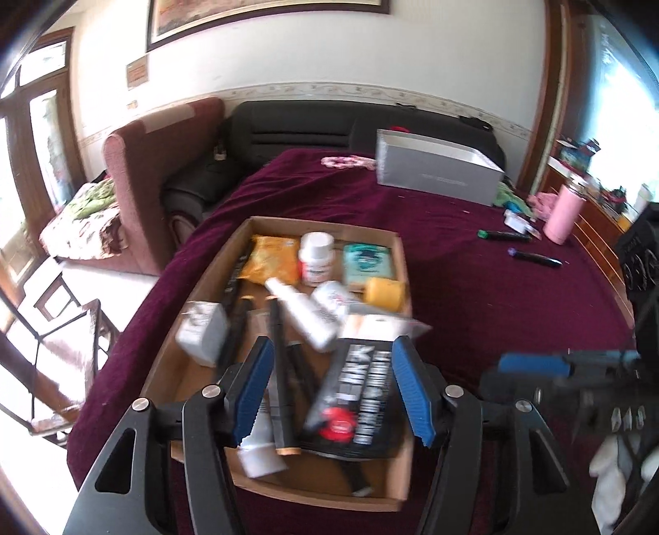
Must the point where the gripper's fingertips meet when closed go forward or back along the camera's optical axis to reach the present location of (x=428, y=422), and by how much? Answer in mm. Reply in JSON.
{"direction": "back", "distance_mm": 65}

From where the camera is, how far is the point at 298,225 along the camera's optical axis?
318mm

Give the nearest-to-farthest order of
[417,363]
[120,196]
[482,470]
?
[417,363], [482,470], [120,196]

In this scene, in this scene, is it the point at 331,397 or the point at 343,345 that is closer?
the point at 331,397

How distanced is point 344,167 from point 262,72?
1.368 m

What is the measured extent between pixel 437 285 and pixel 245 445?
27.3cm

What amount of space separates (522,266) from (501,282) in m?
0.088

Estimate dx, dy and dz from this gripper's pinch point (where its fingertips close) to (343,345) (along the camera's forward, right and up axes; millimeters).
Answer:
(45, 9, -13)

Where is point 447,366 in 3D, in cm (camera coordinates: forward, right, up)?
(21.8, 11.5, -8.6)

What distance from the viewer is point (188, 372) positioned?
7.62 inches

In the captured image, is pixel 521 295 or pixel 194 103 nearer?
pixel 521 295

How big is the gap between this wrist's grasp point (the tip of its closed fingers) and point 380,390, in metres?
0.054

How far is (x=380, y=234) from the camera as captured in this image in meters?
0.309

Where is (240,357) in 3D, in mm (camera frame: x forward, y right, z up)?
(206, -80, -70)

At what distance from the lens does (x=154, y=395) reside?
150 mm

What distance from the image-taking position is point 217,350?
0.194 m

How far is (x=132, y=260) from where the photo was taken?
115.7cm

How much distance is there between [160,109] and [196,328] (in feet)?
7.322

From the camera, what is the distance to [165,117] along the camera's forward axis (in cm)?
88.5

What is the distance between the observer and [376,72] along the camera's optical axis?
46.53 inches

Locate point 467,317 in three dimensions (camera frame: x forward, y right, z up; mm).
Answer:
(263, 161, -45)

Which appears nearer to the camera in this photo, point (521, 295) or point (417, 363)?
point (417, 363)

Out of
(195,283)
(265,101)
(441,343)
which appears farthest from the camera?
(265,101)

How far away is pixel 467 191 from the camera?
47.9cm

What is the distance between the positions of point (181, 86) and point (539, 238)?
225.7 centimetres

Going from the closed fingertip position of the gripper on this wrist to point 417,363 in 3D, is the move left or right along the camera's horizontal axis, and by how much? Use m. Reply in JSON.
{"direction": "right", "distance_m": 0.034}

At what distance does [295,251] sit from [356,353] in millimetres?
159
